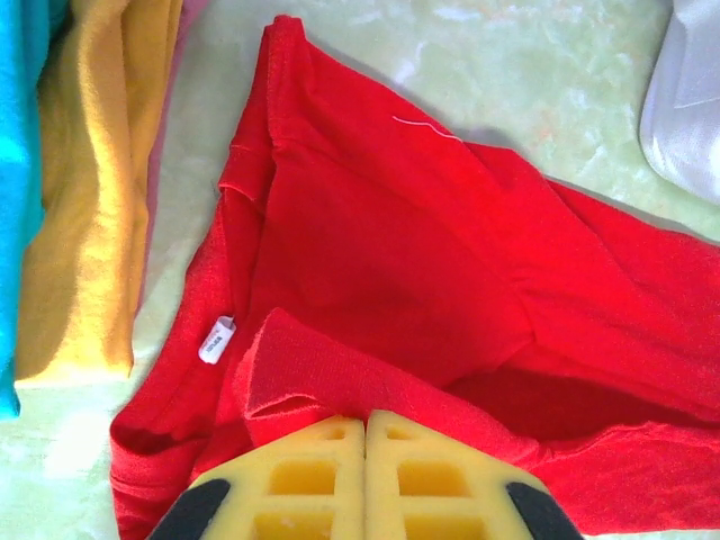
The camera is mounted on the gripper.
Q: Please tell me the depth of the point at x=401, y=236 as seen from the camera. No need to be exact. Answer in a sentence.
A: The camera is 25 cm from the point at x=401, y=236.
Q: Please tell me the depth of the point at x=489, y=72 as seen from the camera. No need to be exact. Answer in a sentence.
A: The camera is 27 cm from the point at x=489, y=72.
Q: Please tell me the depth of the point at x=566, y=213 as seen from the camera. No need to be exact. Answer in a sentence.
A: The camera is 27 cm from the point at x=566, y=213.
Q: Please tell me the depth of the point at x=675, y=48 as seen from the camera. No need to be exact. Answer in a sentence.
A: The camera is 28 cm from the point at x=675, y=48.
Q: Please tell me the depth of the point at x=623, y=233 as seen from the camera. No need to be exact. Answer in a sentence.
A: The camera is 30 cm from the point at x=623, y=233.
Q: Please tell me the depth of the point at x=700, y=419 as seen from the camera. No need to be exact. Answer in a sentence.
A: The camera is 34 cm from the point at x=700, y=419.
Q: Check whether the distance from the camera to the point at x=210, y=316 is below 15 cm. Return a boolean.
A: false
